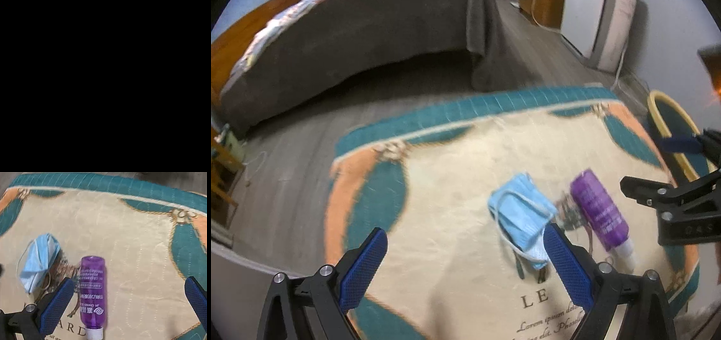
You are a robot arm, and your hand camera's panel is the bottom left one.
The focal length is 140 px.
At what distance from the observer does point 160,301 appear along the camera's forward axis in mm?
167

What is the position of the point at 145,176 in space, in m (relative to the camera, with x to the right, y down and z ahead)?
(0.178, -0.358, 0.526)

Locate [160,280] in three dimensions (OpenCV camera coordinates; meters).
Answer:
(0.076, 0.035, 0.176)

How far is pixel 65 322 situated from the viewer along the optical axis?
0.179 metres

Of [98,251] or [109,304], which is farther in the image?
[98,251]

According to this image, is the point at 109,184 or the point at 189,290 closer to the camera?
the point at 189,290

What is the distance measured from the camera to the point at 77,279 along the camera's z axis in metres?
0.195

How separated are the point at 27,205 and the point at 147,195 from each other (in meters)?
0.237

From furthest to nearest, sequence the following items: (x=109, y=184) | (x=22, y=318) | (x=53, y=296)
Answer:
1. (x=109, y=184)
2. (x=53, y=296)
3. (x=22, y=318)

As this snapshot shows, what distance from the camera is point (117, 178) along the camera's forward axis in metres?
0.227

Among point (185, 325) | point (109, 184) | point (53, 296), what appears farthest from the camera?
point (109, 184)

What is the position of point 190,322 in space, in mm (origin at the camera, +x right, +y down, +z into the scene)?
(114, 97, 148)

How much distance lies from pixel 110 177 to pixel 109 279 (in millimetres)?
183

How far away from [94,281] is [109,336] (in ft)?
0.260

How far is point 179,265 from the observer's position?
175 millimetres

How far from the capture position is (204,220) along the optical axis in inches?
7.26

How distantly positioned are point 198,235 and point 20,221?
1.074 ft

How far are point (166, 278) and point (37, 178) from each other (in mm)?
328

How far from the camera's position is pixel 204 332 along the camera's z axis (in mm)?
137

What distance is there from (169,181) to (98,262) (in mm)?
568

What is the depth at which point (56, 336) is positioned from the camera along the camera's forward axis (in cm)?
17.3

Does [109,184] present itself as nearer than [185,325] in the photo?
No

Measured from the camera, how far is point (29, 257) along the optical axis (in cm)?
17.4
